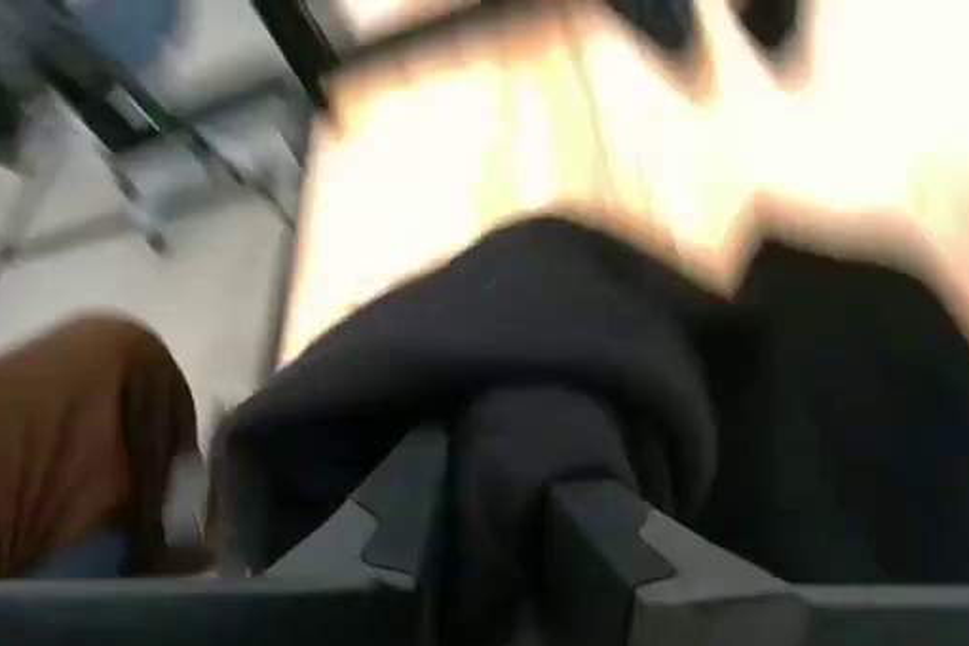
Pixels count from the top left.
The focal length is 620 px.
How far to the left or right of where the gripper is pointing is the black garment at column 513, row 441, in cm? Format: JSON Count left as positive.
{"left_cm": -0.3}
